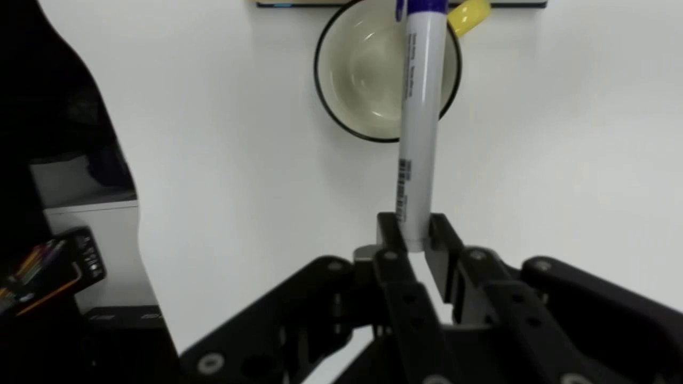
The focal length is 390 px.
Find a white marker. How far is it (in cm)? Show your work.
Pixel: (425, 30)
Edge pixels: (401, 124), (437, 126)
Apparent span = √((437 - 401)² + (126 - 124)²) = 36 px
True span ≈ 1.4 cm
Depth = focal length × true span / apparent span = 390 × 1.4 / 36 = 15.2 cm
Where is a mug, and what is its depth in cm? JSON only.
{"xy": [359, 63], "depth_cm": 33.3}
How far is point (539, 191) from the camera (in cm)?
34.1
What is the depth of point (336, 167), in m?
0.37
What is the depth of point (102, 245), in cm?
67.6
